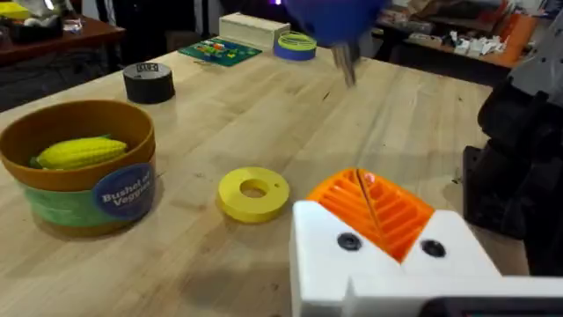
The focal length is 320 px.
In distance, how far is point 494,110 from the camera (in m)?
0.388

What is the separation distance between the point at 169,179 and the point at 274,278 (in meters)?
0.199

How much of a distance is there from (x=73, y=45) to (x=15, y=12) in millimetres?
330

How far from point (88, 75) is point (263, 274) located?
3.099 m

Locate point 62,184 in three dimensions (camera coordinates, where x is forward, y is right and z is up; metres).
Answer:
(0.279, -0.189, -0.020)

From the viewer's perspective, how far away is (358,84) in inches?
30.07

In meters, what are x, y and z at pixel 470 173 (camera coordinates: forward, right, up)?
(0.477, 0.285, -0.018)

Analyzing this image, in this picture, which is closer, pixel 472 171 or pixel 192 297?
pixel 192 297

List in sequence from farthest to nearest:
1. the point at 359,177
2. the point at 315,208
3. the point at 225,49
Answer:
1. the point at 225,49
2. the point at 359,177
3. the point at 315,208

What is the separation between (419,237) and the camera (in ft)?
0.378

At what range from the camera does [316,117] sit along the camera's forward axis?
0.606 m

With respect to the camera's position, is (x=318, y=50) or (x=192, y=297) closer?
(x=192, y=297)

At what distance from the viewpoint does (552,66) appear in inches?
13.14

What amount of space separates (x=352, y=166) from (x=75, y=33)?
121.2cm

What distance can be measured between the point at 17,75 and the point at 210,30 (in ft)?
5.405

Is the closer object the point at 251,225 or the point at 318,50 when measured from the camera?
the point at 251,225

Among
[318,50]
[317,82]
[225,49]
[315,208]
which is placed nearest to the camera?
[315,208]

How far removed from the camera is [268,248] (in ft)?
1.145

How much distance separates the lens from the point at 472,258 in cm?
10.8

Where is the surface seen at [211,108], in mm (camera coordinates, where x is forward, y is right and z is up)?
(597, -126, 99)

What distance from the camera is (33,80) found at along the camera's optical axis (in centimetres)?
261.8

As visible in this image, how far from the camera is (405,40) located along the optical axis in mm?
1611

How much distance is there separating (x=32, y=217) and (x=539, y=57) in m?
0.579
